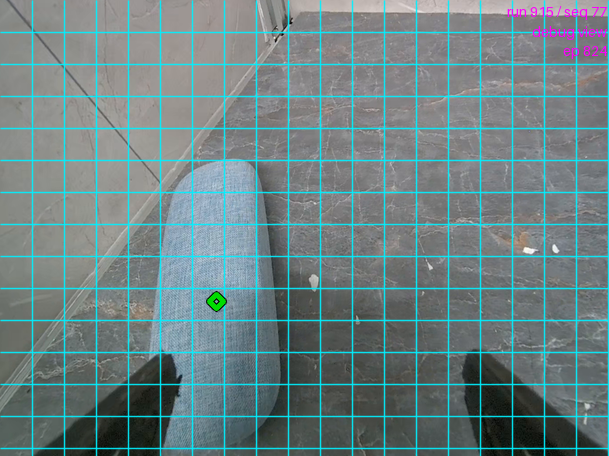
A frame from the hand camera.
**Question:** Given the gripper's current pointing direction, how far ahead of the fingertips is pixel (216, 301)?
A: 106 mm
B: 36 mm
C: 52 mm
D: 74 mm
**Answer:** C

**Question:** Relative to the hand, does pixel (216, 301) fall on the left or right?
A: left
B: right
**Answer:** A

